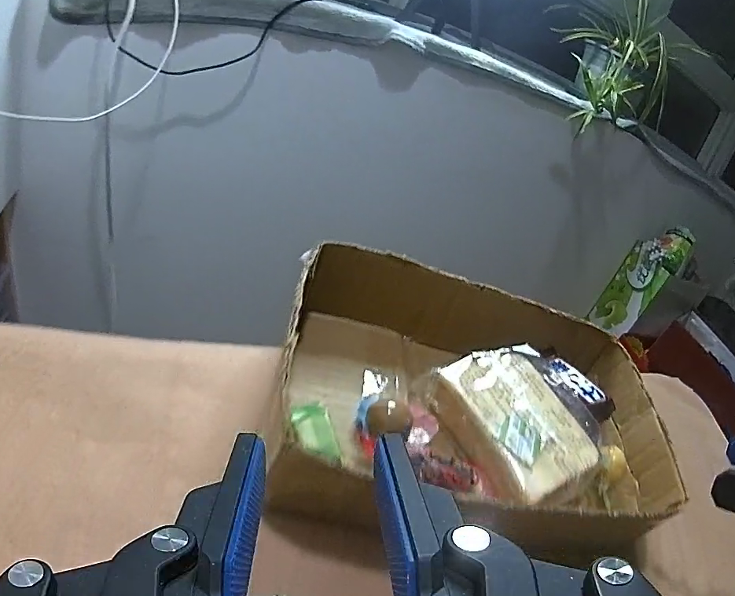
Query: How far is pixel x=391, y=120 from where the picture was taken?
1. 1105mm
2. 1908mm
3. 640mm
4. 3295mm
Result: 3
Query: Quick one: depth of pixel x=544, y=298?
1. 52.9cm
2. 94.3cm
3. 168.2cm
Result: 2
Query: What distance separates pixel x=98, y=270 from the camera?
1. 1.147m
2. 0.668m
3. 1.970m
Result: 2
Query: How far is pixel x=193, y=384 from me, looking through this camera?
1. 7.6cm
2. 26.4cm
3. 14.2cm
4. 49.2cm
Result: 2
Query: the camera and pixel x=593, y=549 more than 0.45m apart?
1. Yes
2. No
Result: 2
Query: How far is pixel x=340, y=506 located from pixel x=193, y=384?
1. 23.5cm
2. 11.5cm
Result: 2
